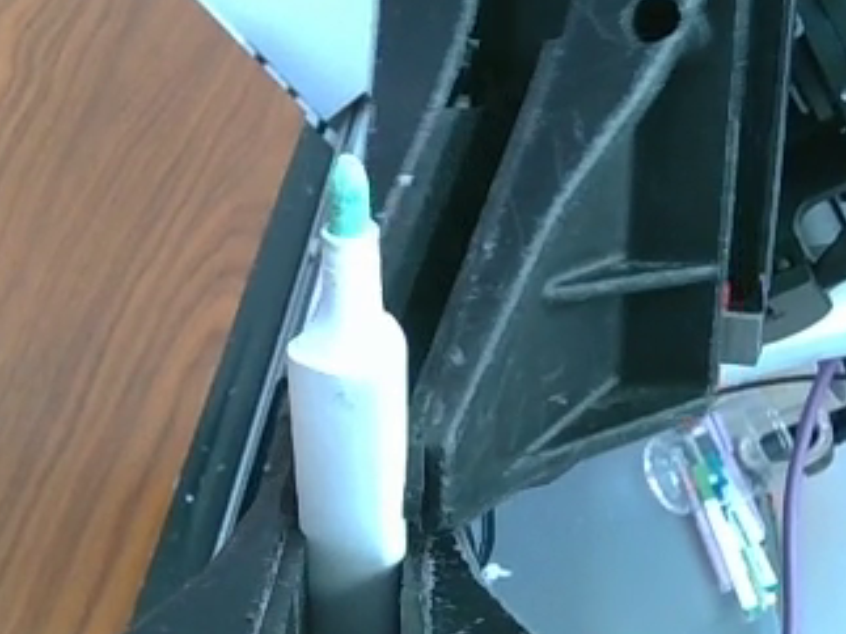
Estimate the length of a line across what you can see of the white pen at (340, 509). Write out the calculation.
True size ≈ 1.2 cm
Endpoints: (299, 509), (402, 509)
Size in pixels = 402 - 299 = 103 px
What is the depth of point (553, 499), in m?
0.66
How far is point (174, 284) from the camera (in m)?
0.47
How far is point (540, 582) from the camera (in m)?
0.60
